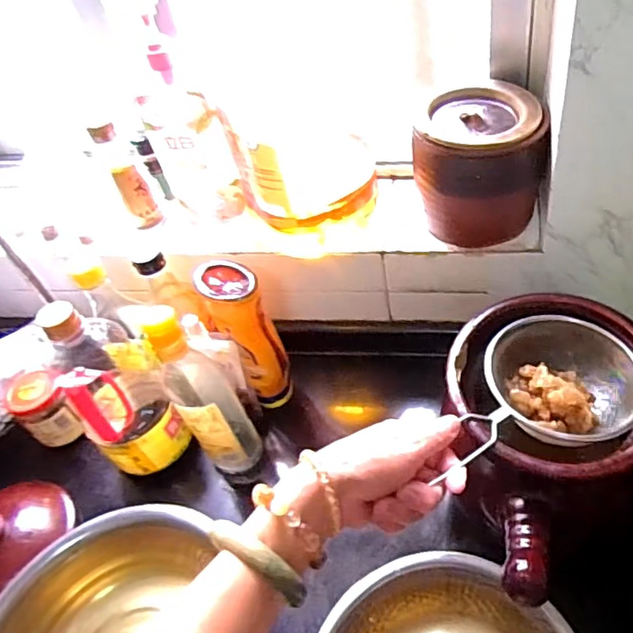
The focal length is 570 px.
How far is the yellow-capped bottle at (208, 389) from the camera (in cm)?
62.4
